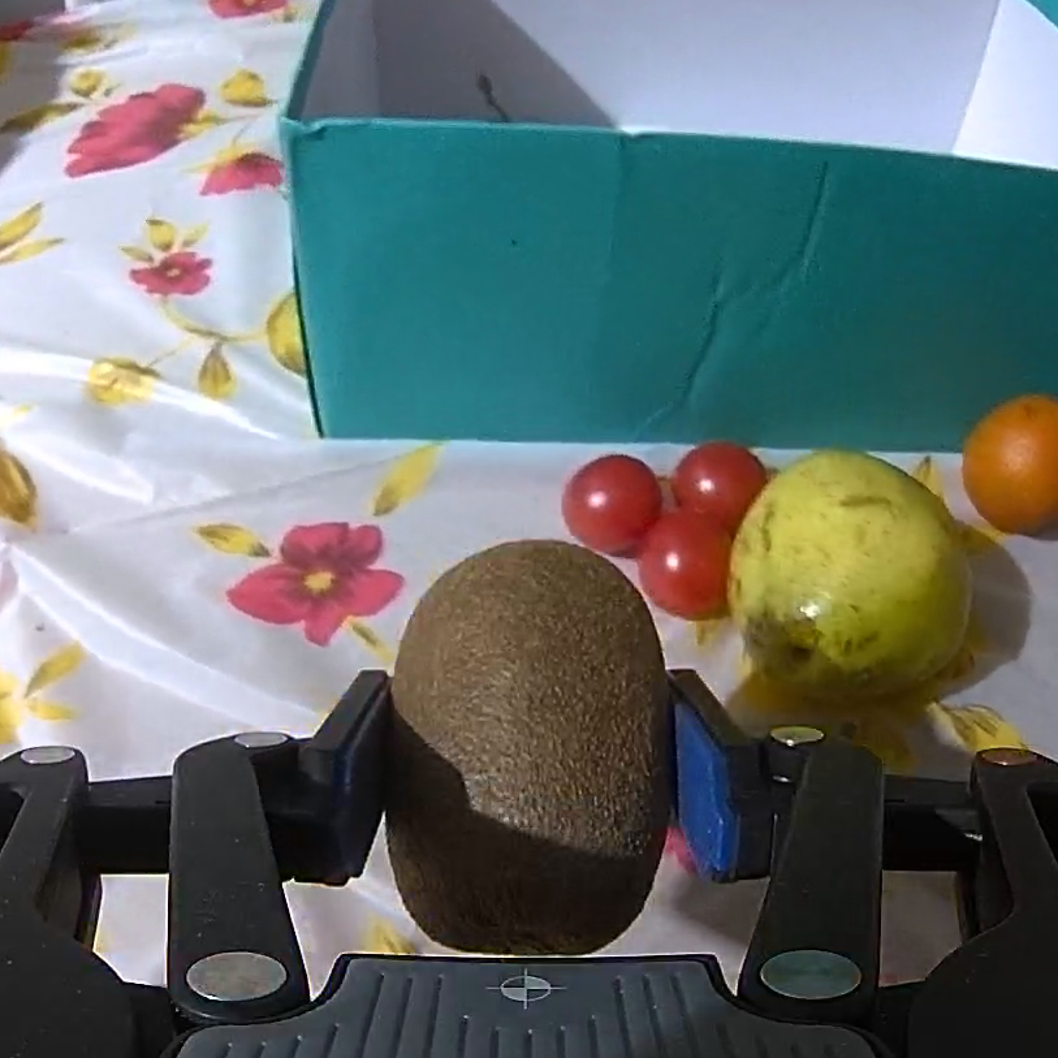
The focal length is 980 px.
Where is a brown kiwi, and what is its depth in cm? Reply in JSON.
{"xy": [530, 800], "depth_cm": 11.5}
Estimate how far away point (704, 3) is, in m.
0.378
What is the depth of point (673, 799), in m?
0.125
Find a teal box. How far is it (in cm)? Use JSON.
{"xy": [623, 172], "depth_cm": 21.1}
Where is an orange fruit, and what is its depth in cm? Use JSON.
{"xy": [1028, 453], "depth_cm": 24.9}
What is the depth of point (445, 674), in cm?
12.5
